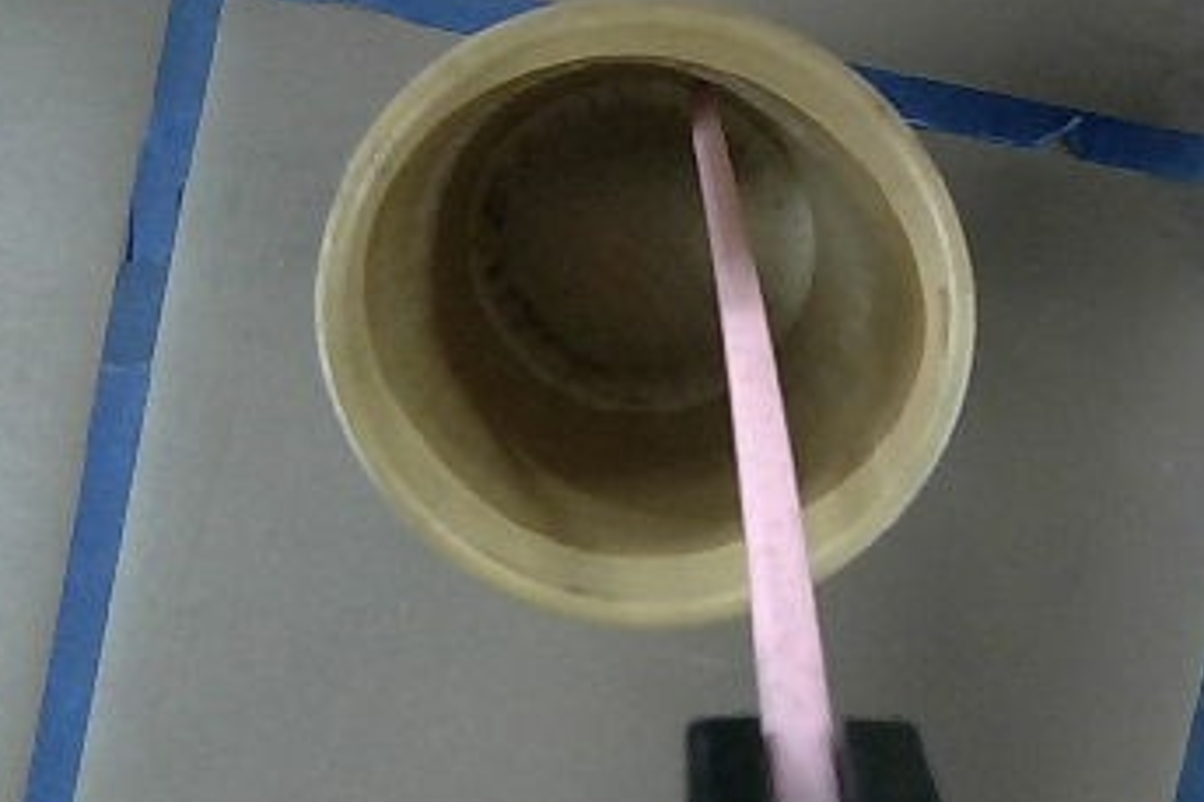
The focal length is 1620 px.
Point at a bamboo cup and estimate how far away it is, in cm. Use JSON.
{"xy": [418, 446], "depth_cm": 21.8}
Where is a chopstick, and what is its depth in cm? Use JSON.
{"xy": [761, 446], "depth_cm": 20.0}
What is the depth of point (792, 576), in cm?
17.9
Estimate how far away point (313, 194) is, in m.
0.33
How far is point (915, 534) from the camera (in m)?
0.34
